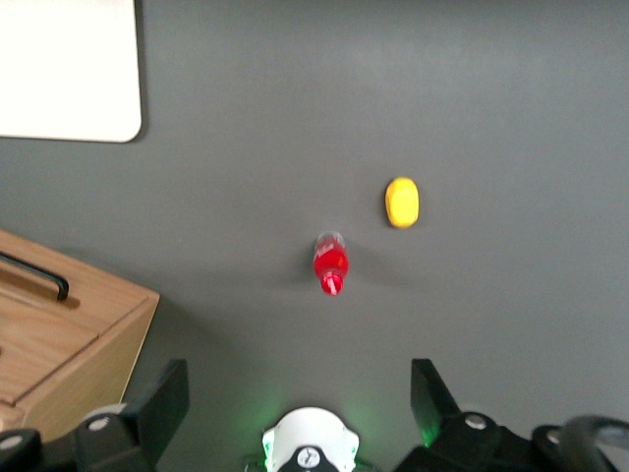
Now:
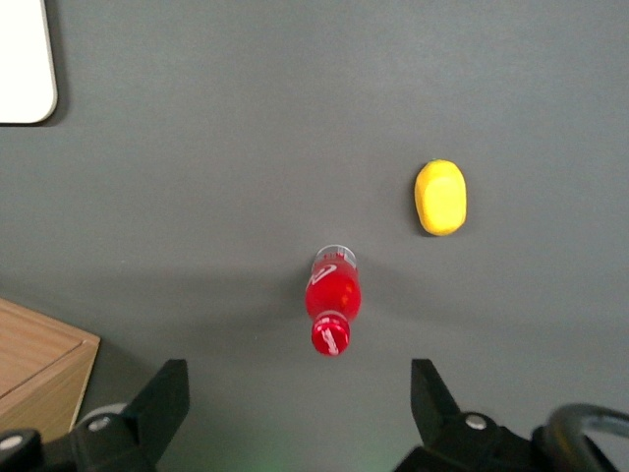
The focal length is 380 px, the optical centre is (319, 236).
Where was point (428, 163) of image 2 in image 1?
[395, 179]
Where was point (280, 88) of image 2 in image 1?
[297, 125]
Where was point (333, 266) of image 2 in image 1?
[331, 246]
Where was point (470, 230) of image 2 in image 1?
[420, 224]
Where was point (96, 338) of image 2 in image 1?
[157, 295]
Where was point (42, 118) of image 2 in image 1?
[130, 139]
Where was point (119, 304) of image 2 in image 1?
[176, 270]
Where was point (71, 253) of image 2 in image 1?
[143, 233]
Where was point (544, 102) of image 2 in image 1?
[472, 141]
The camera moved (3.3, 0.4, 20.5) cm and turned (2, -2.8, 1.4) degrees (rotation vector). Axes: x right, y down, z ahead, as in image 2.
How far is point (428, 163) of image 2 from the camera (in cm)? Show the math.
Match in image 1: (395, 179)
Lens distortion: small
Without the rotation = (395, 179) rotated by (-2, 2.8, -1.4) degrees = (413, 190)
Parallax in y = 190 − 163 = 27 px
Pixels from centre = 190 − 236 = -46 px
Depth = (focal length × move down − pixels from centre × move ahead) ÷ parallax = (380 × 0.4 − (-46) × 20.5) ÷ 27 = (152 − (-943)) ÷ 27 = 1095 ÷ 27 = 40.6 cm
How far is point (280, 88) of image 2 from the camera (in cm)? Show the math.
Match in image 1: (297, 125)
Lens distortion: small
Without the rotation = (297, 125) rotated by (-2, 2.8, -1.4) degrees = (313, 140)
Parallax in y = 140 − 88 = 52 px
Pixels from centre = 140 − 236 = -96 px
Depth = (focal length × move down − pixels from centre × move ahead) ÷ parallax = (380 × 0.4 − (-96) × 20.5) ÷ 52 = (152 − (-1968)) ÷ 52 = 2120 ÷ 52 = 40.8 cm
